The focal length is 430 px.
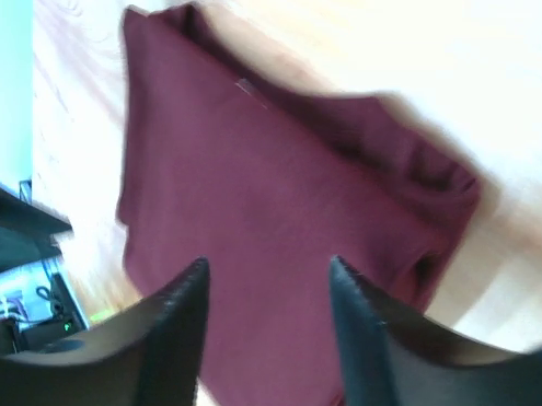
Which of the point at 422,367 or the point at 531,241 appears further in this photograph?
the point at 531,241

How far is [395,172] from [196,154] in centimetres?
13.0

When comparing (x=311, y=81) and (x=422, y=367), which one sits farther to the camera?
(x=311, y=81)

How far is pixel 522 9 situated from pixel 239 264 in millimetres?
174

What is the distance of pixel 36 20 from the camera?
548 millimetres

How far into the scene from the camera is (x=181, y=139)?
0.27 meters

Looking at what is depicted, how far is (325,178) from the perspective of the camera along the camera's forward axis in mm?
180

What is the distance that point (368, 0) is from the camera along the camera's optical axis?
0.18 m

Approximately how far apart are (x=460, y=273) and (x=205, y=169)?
0.15m

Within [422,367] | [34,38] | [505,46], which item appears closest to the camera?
[422,367]

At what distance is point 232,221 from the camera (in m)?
0.24

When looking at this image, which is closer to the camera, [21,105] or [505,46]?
[505,46]

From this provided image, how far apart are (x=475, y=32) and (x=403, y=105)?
0.04m

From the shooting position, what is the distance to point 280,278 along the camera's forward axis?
21.5 centimetres

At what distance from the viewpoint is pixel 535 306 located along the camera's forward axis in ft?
0.48

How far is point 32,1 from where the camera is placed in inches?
21.77

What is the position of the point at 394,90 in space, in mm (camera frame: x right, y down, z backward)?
(51, -47, -176)

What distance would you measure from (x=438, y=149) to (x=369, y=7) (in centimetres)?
6.9

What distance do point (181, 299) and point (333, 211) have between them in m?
0.09

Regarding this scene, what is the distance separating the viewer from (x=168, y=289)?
110mm

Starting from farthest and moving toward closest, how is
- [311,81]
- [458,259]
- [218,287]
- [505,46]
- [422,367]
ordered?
[218,287], [311,81], [458,259], [505,46], [422,367]

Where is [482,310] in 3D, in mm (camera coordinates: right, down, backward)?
(82, 41, -162)

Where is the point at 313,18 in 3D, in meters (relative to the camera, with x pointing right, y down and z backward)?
(0.020, -0.089, -0.203)
